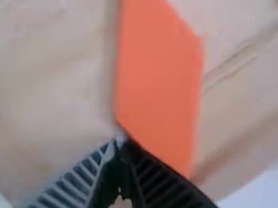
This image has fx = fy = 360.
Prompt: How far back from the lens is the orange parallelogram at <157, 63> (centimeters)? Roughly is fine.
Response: Around 11 cm.

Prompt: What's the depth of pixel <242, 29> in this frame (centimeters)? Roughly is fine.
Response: Around 11 cm.

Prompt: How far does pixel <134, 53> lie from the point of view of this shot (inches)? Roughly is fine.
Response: Around 4 in.

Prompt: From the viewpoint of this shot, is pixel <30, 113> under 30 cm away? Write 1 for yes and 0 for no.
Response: 1

